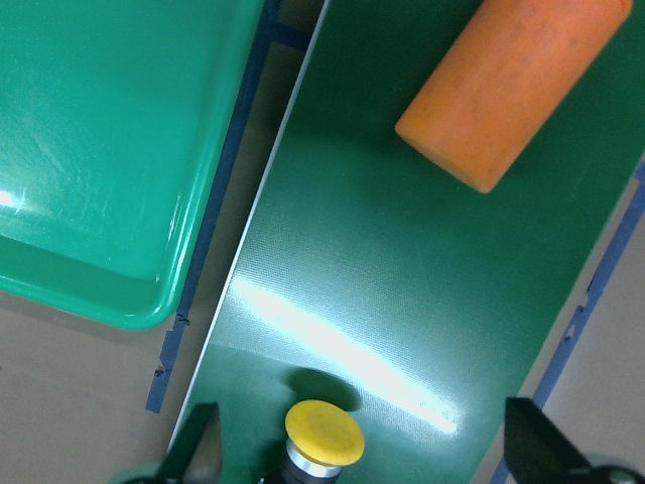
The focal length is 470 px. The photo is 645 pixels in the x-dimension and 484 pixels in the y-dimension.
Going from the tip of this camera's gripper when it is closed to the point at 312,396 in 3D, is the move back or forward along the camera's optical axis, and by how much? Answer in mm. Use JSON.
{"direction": "forward", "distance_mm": 69}

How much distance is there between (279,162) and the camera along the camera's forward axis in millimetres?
203

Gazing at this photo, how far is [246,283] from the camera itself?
0.216 metres

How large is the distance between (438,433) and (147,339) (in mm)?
185

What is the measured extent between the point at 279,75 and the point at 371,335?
5.90 inches

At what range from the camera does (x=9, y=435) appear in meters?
0.313

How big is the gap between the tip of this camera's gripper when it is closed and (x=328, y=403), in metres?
0.073

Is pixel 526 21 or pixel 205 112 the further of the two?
pixel 205 112

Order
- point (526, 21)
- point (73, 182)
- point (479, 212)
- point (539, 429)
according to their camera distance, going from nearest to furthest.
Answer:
point (539, 429) < point (526, 21) < point (479, 212) < point (73, 182)

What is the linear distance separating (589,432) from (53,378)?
0.357 m

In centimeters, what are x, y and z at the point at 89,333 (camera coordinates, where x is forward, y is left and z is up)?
(29.6, 15.2, -6.0)

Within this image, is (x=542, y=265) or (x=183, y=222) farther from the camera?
(x=183, y=222)

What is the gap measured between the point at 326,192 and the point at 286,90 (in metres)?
0.087

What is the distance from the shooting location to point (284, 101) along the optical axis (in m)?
0.263

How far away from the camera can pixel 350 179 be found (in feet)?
0.670

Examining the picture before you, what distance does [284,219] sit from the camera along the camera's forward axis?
8.22 inches

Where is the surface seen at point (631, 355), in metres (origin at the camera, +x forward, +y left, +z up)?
(0.299, -0.196, -0.075)

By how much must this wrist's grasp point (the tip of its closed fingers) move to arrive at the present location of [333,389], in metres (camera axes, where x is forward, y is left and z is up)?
(0.068, 0.008, -0.014)

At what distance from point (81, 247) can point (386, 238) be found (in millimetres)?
188

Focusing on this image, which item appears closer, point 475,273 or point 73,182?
point 475,273

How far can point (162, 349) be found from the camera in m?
0.298

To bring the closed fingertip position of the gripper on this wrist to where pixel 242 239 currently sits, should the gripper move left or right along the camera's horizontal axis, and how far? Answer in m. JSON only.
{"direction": "left", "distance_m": 0.050}

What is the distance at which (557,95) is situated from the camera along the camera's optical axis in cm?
16.9

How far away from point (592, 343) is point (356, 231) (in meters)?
0.192

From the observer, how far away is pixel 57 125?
0.262m

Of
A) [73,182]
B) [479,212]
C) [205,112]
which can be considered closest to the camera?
[479,212]

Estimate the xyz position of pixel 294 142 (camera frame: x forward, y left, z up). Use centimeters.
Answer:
(20.1, 1.4, 4.2)
